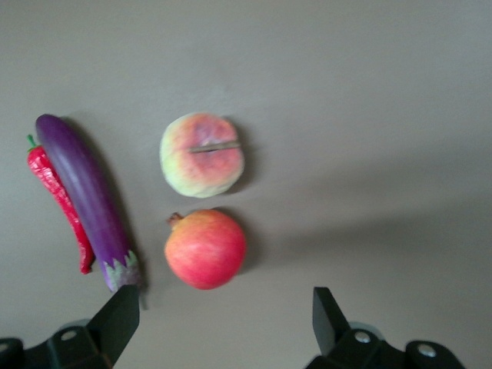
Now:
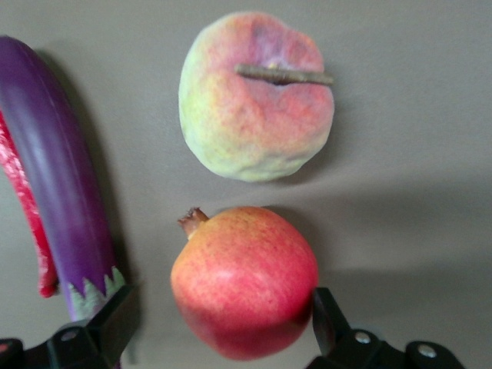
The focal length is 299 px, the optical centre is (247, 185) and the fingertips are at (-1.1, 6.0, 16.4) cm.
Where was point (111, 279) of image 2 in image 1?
[129, 257]
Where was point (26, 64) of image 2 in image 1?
[64, 134]
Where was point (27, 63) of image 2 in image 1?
[65, 133]
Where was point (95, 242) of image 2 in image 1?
[117, 236]
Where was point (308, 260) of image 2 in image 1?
[236, 235]
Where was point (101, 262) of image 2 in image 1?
[122, 247]
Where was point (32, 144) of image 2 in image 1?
[74, 182]
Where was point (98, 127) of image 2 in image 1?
[109, 165]
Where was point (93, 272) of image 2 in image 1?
[117, 254]
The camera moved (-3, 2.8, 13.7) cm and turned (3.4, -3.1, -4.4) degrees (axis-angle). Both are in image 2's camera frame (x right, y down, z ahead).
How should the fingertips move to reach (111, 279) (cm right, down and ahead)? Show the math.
Match in image 1: (129, 257)
Lens distortion: small
Without the rotation = (129, 257) rotated by (-3.4, 3.1, 4.4) degrees = (140, 266)
Shift in x = 140 - 111 = 29 px
Pixels from centre = 140 - 247 = -107 px
Depth = (focal length * move right - pixels from centre * move ahead) / shift = (299 * (-3) - (-107) * 13.7) / 29 = (-897 - (-1465.9)) / 29 = 568.9 / 29 = 19.6 cm
Right of the camera = (x - centre x) * depth / focal length = (111 - 247) * 19.6 / 299 = -8.9 cm
Down from the camera = (y - centre y) * depth / focal length = (279 - 185) * 19.6 / 299 = 6.2 cm
From the fingertips = (right, down, depth) - fingertips = (-8.9, 6.2, 19.6) - (-1.1, 6.0, 16.4) = (-7.8, 0.2, 3.2) cm
Between the fingers? no
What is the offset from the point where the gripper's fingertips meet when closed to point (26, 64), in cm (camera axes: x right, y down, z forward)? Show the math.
Match in image 1: (64, 134)
Lens distortion: small
Without the rotation = (64, 134) rotated by (-3.4, 3.1, 4.4) degrees = (91, 141)
Shift in y = 141 - 64 = 77 px
Pixels from centre = 141 - 185 = -44 px
Depth = (focal length * move down - pixels from centre * move ahead) / shift = (299 * 2.8 - (-44) * 13.7) / 77 = (837.2 - (-602.8)) / 77 = 1440 / 77 = 18.7 cm
Right of the camera ≈ -14.1 cm
Down from the camera ≈ -7.7 cm
From the fingertips = (right, down, depth) - fingertips = (-14.1, -7.7, 18.7) - (-1.1, 6.0, 16.4) = (-13.0, -13.7, 2.3) cm
Between the fingers? no
